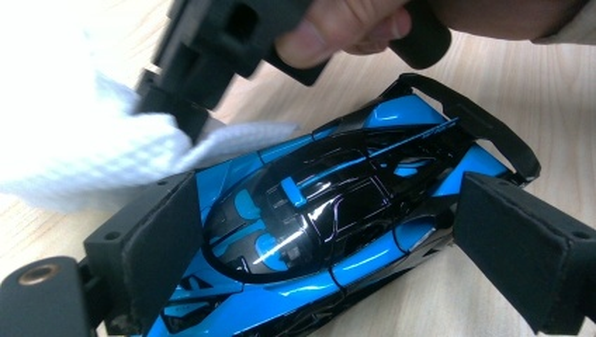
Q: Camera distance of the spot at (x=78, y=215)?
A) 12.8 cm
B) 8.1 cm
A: A
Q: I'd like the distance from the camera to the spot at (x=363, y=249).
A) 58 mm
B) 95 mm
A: B
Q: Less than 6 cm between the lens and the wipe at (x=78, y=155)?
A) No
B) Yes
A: A
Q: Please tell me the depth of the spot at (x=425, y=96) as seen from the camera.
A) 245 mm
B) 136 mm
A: B
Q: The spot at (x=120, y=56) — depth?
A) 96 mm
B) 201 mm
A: B
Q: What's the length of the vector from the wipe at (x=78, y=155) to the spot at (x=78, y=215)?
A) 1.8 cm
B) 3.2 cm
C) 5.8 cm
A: C
